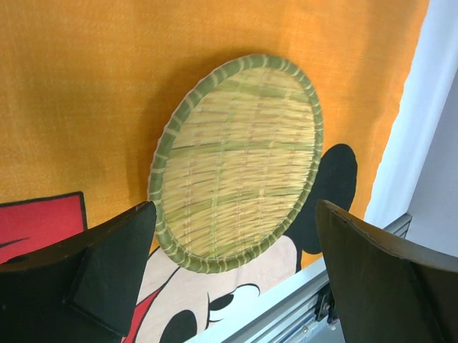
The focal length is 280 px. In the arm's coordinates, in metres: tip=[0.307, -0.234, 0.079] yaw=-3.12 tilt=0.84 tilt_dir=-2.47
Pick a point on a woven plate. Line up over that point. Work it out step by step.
Woven plate: pixel (234, 167)
Spot straight below the gripper: (180, 177)
Gap right in the image ≈ 0.053 m
Gap up in the image ≈ -0.009 m, ignoring height (the point only appears above the landing spot because of the viewpoint)
Image right, in the arm's axes = (cos(yaw), sin(yaw)) = (cos(-3.12), sin(-3.12)) = (-1.000, -0.022)
Image up, in the arm's axes = (-sin(yaw), cos(yaw)) = (0.022, -1.000)
Move = gap right · image right + gap up · image up = 0.053 · (-1.000, -0.022) + (-0.009) · (0.022, -1.000) = (-0.053, 0.008) m
New position = tip + move = (0.307, -0.234) + (-0.053, 0.008) = (0.254, -0.226) m
Distance to move = √((-0.053)² + 0.008²) = 0.054 m
Lined up to begin with (within 0.02 m)? 0.054 ≥ 0.02, so no
